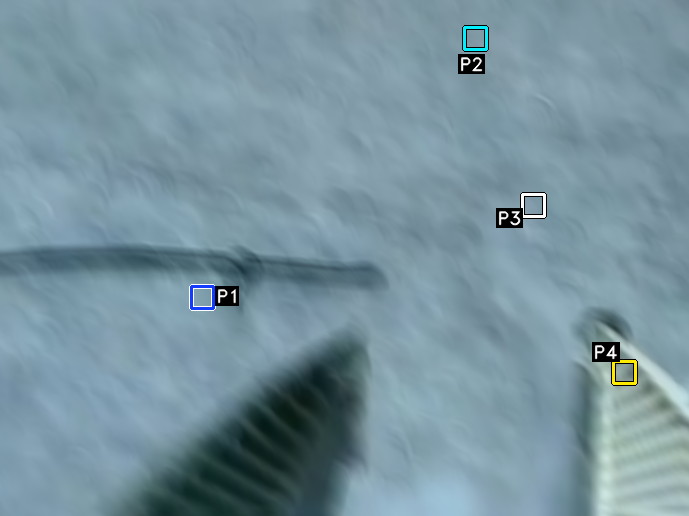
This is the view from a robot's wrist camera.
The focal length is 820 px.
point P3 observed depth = 20cm
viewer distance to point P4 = 12cm
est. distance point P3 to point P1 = 9cm
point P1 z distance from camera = 21cm
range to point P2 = 22cm
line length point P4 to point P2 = 13cm
